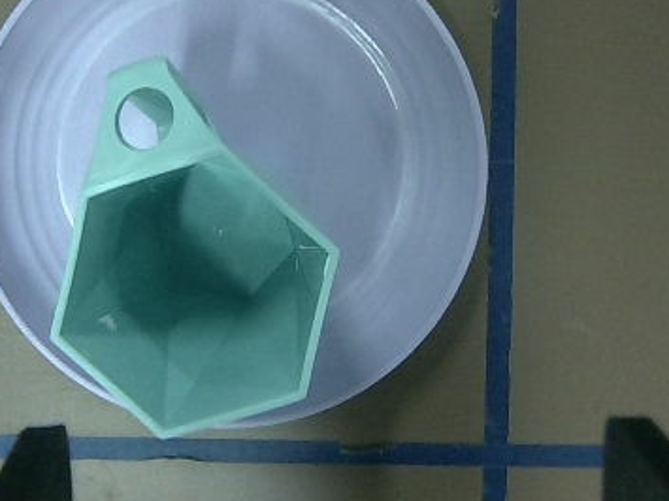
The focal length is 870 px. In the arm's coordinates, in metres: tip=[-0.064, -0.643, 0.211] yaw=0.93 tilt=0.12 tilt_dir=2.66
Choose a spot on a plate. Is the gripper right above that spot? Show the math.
Plate: at (323, 68)
Going straight down, the gripper lands at: (315, 326)
Gap right in the image ≈ 0.008 m
Gap up in the image ≈ 0.082 m
Image right, in the arm's axes = (cos(yaw), sin(yaw)) = (cos(0.93), sin(0.93)) = (0.598, 0.802)
Image up, in the arm's axes = (-sin(yaw), cos(yaw)) = (-0.802, 0.598)
Move = gap right · image right + gap up · image up = 0.008 · (0.598, 0.802) + 0.082 · (-0.802, 0.598) = (-0.061, 0.055) m
Target = tip + move = (-0.064, -0.643) + (-0.061, 0.055) = (-0.125, -0.588) m
Distance to move = √((-0.061)² + 0.055²) = 0.082 m
Lined up (within 0.02 m)? 0.082 ≥ 0.02, so no
